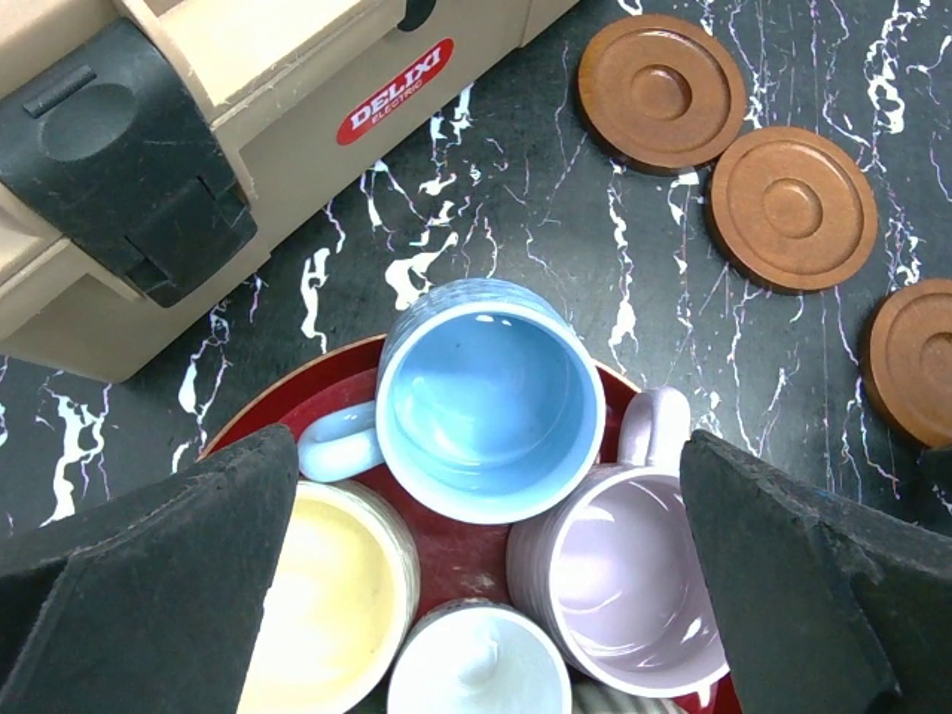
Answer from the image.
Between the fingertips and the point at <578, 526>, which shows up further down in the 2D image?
In the 2D image, the point at <578, 526> appears further down.
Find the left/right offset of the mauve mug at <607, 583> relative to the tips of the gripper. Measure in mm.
Looks like 58 millimetres to the right.
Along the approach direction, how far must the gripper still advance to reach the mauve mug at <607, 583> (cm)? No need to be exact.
That'd be 4 centimetres.
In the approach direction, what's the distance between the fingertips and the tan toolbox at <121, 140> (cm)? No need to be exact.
It's 7 centimetres.
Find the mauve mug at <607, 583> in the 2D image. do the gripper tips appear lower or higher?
In the 2D image, the gripper tips appear higher than the mauve mug at <607, 583>.
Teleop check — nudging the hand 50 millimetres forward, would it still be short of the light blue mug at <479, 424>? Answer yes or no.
yes
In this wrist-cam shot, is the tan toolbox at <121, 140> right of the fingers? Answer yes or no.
no
